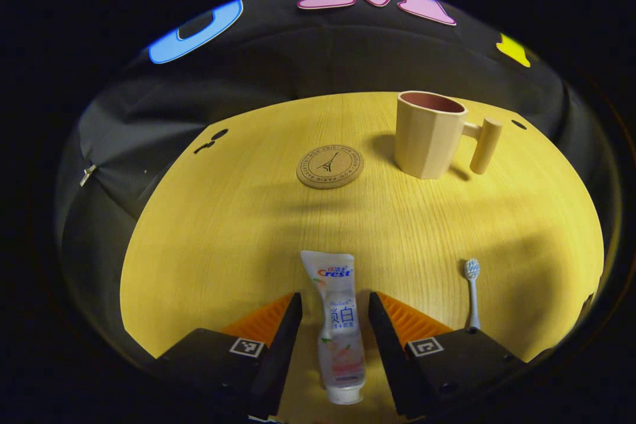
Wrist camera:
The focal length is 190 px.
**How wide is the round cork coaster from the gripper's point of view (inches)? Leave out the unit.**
3.5

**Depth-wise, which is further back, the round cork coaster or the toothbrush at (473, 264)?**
round cork coaster

